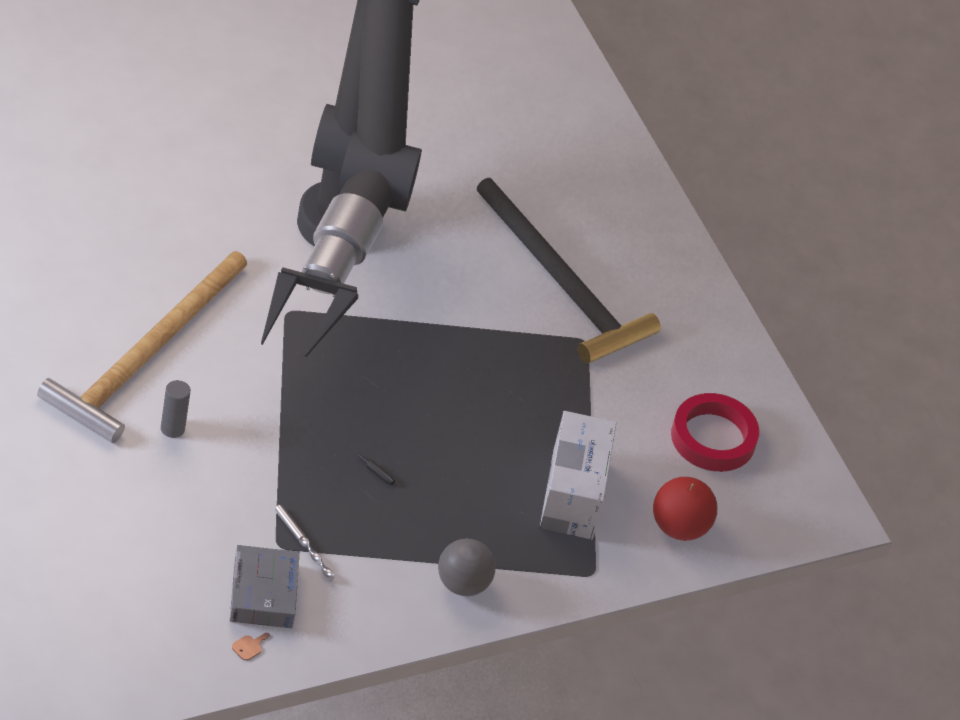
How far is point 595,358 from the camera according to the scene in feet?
14.918

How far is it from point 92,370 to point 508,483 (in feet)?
1.695

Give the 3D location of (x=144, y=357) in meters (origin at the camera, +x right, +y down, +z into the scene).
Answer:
(-0.402, -0.003, 4.431)

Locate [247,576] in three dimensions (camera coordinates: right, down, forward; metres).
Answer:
(-0.266, 0.248, 4.229)

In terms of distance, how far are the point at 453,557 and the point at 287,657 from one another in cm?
22.5

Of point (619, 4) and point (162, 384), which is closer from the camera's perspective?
point (162, 384)

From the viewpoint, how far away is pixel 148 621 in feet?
13.777

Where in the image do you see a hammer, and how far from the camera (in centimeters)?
[137,355], 442.5 centimeters

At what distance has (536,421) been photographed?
4483 mm

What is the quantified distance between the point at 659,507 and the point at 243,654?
1.757ft

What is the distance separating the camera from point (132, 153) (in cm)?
467.8

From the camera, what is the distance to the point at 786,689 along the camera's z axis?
17.723 feet

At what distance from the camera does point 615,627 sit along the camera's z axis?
213.75 inches

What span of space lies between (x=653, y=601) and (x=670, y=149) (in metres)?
1.887

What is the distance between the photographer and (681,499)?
4350 millimetres

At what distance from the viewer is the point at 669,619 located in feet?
17.895

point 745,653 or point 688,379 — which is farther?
point 745,653

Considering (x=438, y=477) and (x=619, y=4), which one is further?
(x=619, y=4)
